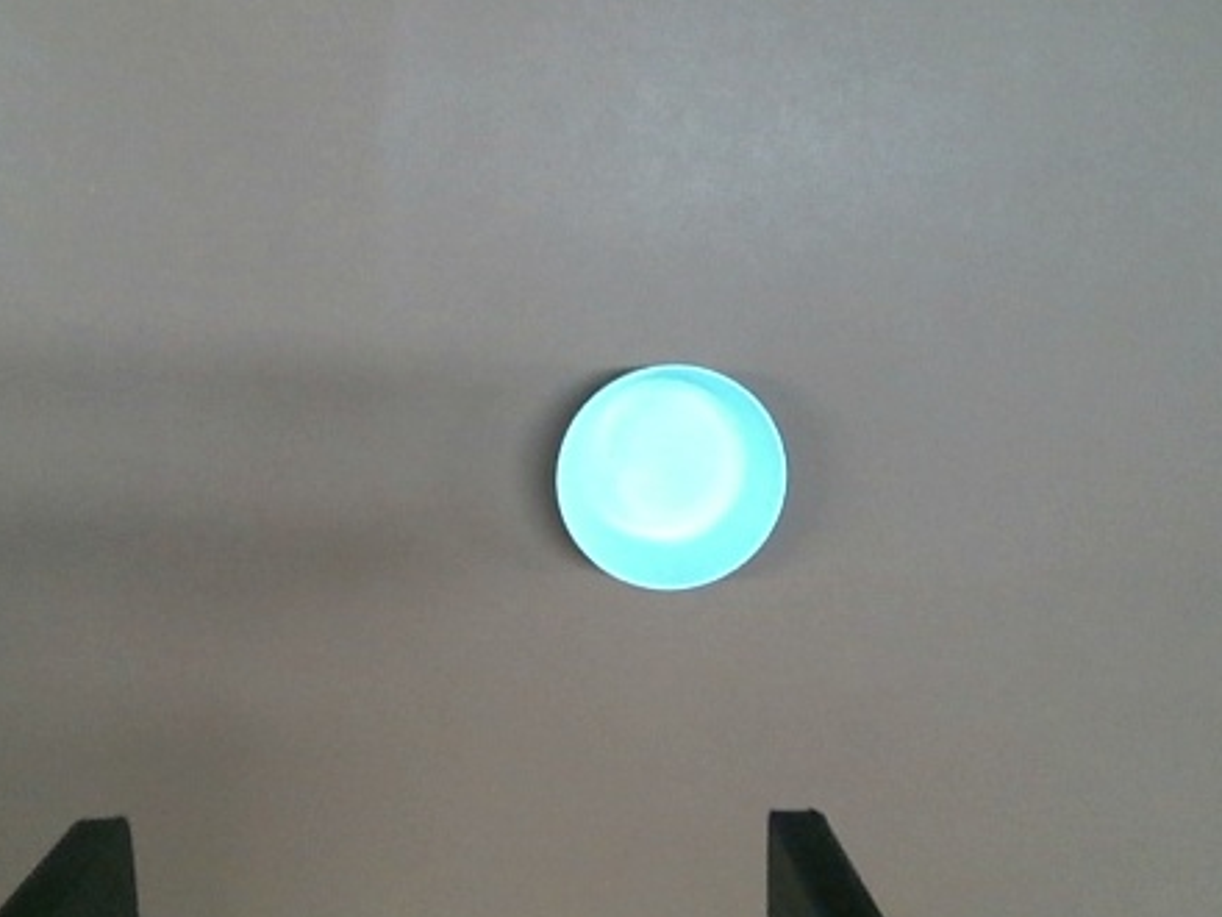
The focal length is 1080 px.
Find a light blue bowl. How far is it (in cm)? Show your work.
Position in the image: (673, 462)
Edges: (556, 476), (784, 476)
Apparent size = 784 − 556 = 228 px
Actual size ≈ 12.0 cm
Depth = focal length × actual size ÷ apparent size = 1080 × 12.0 ÷ 228 = 56.8 cm
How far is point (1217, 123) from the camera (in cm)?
55.6
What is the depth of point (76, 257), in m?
0.58
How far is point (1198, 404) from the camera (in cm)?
58.3
